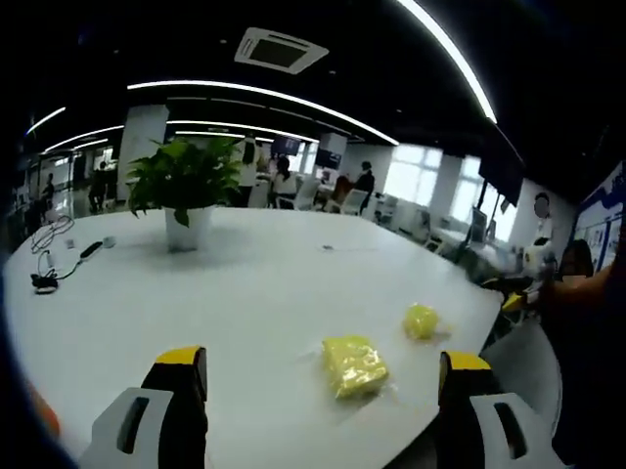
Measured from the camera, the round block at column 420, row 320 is 37.4 cm away.
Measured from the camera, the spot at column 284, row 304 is 40.5 cm away.
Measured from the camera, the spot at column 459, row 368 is 7.1 cm away.
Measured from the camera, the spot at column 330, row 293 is 47.9 cm away.
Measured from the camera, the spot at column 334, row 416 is 20.3 cm away.
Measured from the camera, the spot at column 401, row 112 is 332.8 cm away.
